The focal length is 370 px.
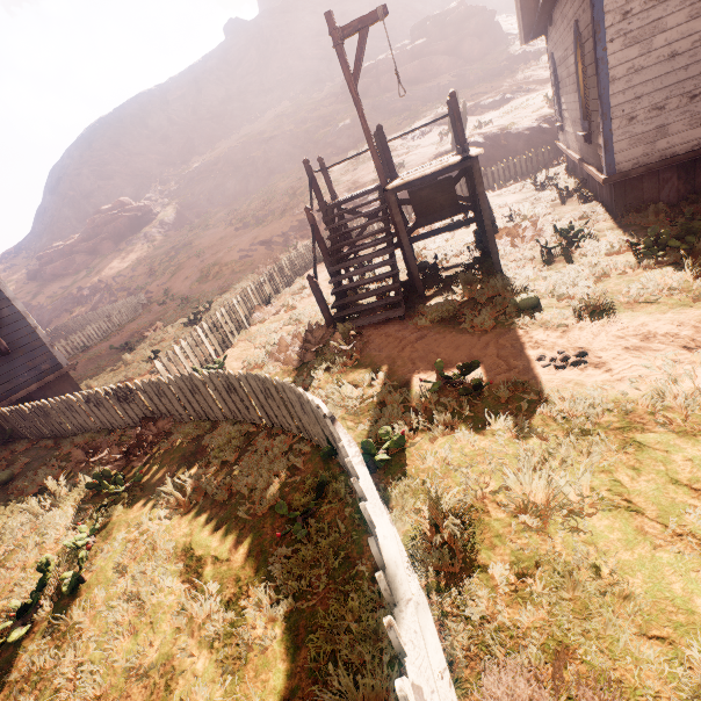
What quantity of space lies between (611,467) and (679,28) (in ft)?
26.3

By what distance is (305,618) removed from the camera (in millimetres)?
2995

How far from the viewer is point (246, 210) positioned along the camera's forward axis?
117 ft

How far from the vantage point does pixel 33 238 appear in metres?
55.1

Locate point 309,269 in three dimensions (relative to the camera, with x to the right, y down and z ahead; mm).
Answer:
(-1801, -3570, 16472)

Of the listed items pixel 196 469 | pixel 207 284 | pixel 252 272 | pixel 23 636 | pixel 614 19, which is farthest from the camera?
pixel 207 284

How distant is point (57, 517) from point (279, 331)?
5.88 metres

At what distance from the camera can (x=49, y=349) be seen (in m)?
11.0

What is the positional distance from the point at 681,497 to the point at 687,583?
2.23 ft

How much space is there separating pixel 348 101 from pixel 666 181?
43.0 meters

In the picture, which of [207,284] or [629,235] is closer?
[629,235]

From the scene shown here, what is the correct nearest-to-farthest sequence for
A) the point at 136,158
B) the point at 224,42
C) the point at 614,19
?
the point at 614,19 → the point at 136,158 → the point at 224,42

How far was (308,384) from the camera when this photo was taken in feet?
21.5

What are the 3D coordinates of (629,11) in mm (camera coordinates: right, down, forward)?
(4870, -5911, 6336)

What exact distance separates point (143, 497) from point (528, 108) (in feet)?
88.5

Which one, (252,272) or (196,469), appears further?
(252,272)

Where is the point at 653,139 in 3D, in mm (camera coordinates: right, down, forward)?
(5905, -4090, 7072)

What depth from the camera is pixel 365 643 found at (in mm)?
2618

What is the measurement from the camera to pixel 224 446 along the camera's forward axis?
5.91 m

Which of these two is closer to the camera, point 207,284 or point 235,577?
point 235,577

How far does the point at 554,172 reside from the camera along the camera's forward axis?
48.6 ft

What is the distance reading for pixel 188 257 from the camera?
32145mm

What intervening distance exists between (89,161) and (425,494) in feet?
236
